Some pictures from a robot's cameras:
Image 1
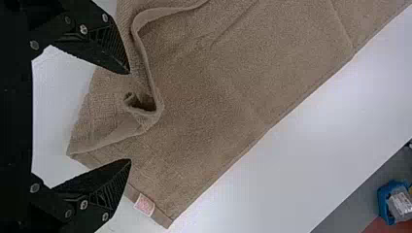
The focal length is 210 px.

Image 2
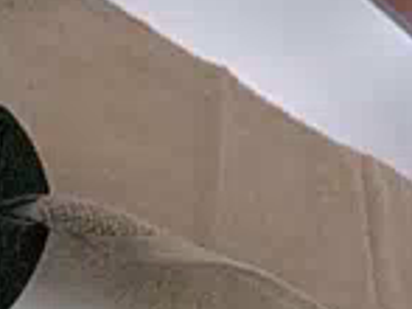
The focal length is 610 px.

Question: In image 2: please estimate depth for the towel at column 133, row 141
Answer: 40.5cm.

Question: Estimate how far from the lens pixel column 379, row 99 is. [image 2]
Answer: 66.4cm.

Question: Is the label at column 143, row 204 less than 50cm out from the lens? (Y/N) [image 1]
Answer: Y.

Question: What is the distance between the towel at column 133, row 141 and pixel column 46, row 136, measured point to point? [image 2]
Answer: 6.1cm.

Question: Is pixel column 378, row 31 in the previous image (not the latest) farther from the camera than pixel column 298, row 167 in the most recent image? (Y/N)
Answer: N.

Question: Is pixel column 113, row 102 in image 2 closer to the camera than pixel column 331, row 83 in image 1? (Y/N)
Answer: N.

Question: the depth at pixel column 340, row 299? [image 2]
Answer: 48.2cm.

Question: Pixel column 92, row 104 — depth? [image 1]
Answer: 24.7cm.

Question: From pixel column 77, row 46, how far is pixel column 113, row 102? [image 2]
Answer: 4.2cm.

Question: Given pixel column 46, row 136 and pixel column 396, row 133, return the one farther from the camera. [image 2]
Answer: Pixel column 396, row 133.

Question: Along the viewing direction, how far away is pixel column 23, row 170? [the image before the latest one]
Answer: 9.5cm.

